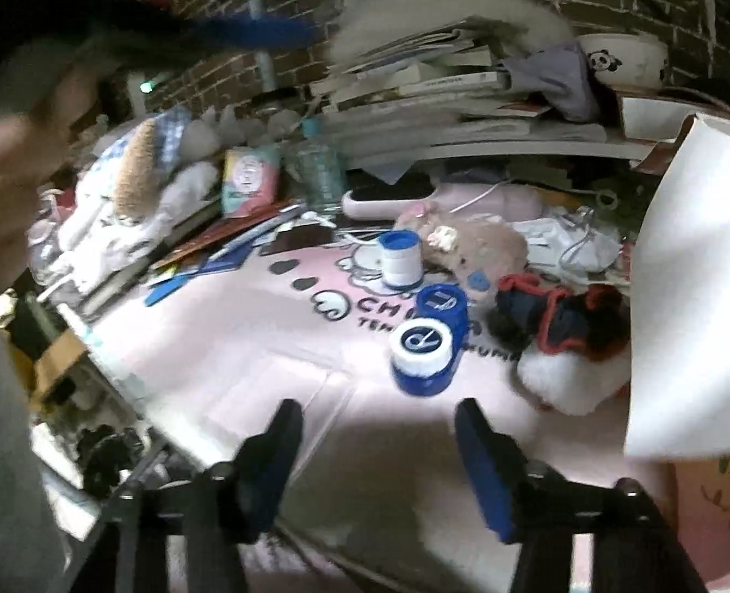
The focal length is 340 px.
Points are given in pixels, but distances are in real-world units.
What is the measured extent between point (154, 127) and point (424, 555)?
44.4cm

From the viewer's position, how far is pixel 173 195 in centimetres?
32.6

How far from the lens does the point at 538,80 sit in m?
0.263

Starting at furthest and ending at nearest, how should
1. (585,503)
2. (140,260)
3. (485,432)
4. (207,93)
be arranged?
(207,93), (140,260), (485,432), (585,503)

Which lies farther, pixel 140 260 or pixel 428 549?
pixel 140 260

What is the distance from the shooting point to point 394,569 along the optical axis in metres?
0.094

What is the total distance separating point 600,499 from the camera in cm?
5.5

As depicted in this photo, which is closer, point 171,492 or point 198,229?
point 171,492

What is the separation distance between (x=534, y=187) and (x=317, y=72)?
2.056 ft

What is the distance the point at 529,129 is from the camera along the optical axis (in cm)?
25.3

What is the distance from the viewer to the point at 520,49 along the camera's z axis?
12.70 inches

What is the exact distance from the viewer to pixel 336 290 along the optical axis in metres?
0.250

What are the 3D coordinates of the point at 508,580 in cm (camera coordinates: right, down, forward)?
(5.2, 10.3, 8.0)

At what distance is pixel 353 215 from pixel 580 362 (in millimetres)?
263

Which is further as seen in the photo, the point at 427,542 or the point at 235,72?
the point at 235,72

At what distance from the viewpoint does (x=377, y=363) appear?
0.184m

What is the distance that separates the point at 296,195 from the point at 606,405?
395 mm

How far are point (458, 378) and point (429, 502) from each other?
0.069m

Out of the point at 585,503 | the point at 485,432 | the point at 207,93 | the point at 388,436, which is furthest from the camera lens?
the point at 207,93

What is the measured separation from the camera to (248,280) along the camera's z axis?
28.9cm

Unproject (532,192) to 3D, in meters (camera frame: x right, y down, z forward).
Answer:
(0.159, -0.102, 0.281)

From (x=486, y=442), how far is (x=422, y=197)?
0.851 feet

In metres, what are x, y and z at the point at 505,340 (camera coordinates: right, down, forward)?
(0.081, 0.025, 0.180)
